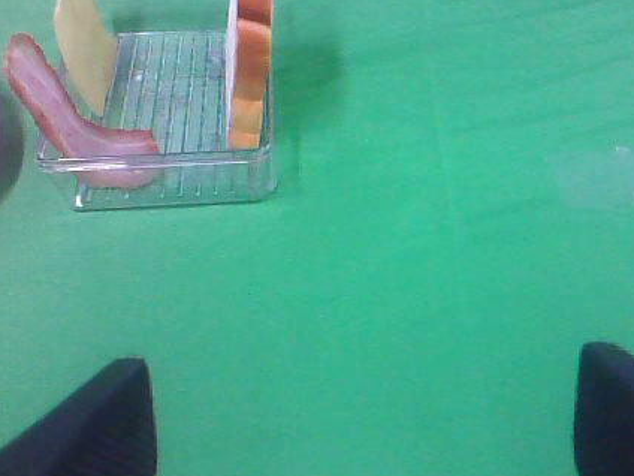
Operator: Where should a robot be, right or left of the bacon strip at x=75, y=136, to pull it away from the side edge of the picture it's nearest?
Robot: right
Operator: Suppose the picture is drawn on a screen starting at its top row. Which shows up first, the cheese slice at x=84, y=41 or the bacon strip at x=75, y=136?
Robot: the cheese slice
